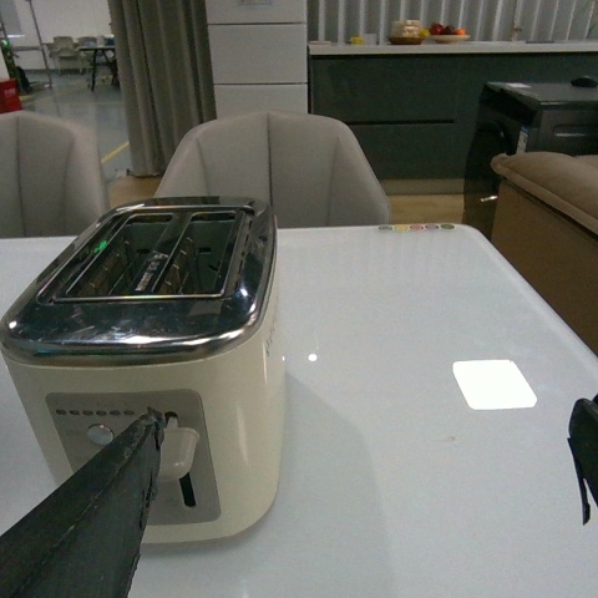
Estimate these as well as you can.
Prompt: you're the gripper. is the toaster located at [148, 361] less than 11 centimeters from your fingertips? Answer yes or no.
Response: no

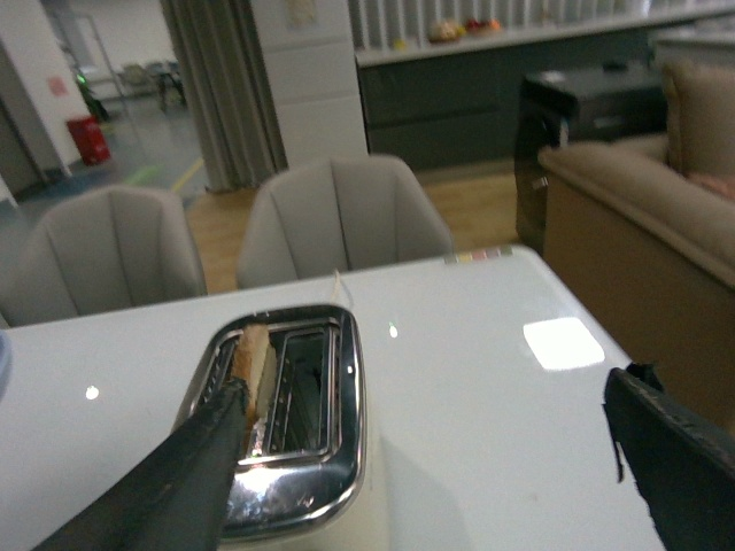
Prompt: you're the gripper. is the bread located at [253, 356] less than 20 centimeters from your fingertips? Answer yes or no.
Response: no

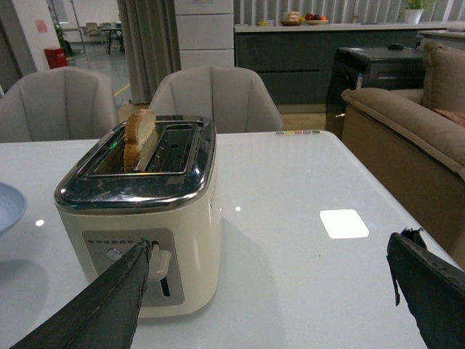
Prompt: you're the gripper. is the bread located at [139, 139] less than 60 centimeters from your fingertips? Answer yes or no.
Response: yes

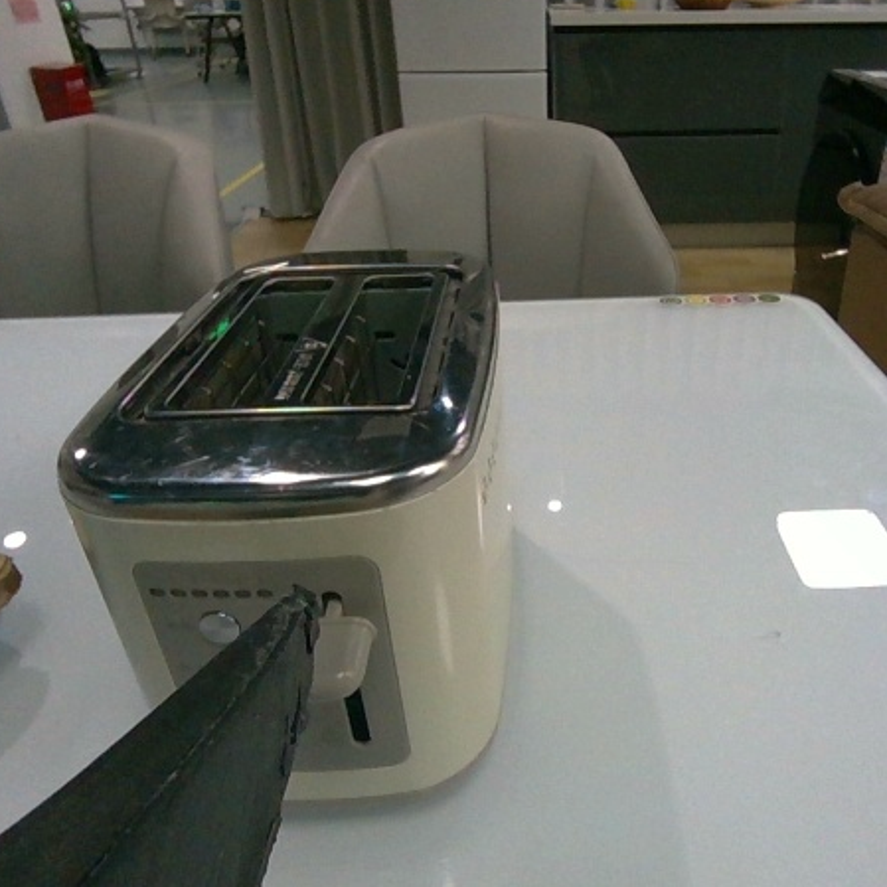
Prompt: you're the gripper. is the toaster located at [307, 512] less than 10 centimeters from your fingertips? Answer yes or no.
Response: no

